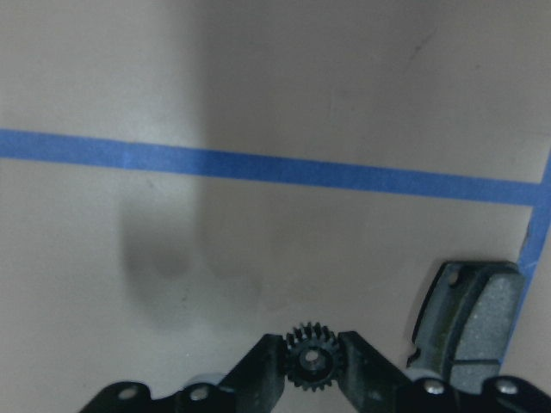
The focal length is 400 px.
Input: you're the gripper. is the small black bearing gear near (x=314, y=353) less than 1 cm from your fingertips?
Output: No
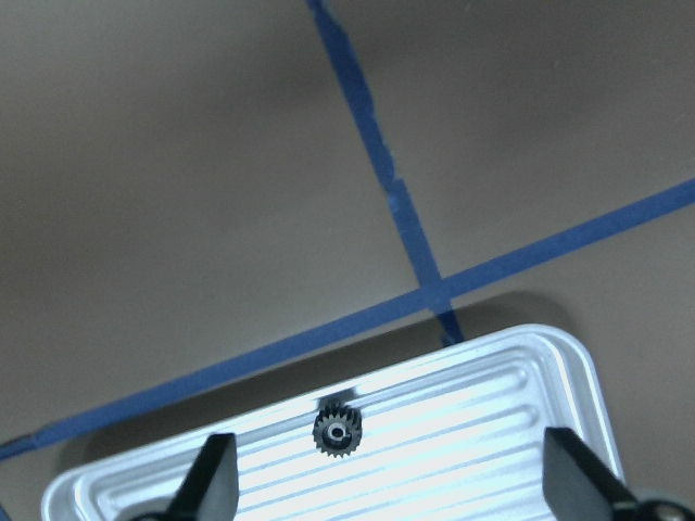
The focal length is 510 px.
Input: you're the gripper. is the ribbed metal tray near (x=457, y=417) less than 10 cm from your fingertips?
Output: Yes
